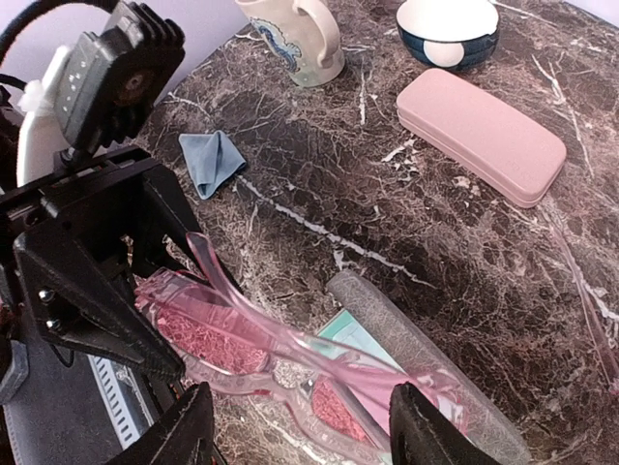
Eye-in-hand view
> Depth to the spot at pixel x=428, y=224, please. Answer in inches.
About 10.6 inches
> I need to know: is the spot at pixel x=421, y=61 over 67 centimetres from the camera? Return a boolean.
False
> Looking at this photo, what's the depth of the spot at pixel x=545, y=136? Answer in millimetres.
About 220 millimetres
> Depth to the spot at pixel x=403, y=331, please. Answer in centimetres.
About 16.6 centimetres
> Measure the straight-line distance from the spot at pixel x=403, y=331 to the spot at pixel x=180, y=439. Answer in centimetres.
About 13.0 centimetres
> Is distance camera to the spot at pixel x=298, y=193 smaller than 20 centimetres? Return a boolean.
False
